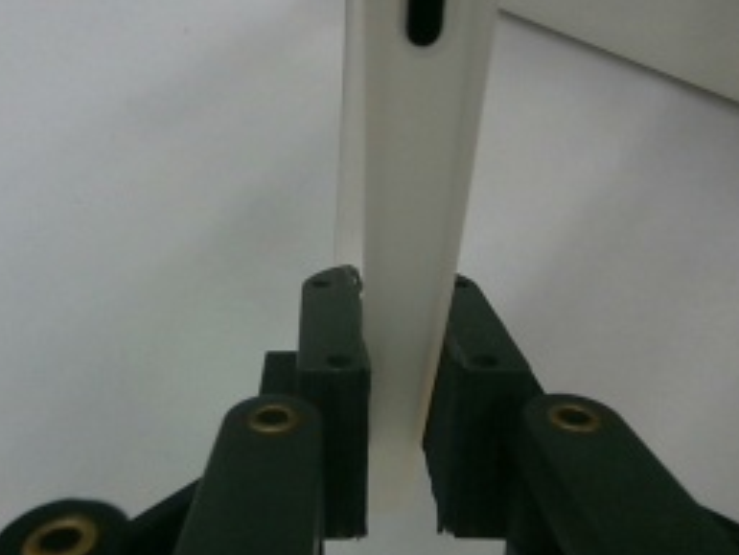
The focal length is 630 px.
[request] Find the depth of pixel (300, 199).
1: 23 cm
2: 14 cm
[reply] 1
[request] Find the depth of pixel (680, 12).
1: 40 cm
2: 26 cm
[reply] 2
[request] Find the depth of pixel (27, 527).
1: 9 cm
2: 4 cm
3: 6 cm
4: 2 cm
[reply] 3
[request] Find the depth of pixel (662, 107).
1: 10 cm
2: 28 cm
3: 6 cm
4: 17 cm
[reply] 2
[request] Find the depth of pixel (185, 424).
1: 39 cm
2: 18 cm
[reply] 2
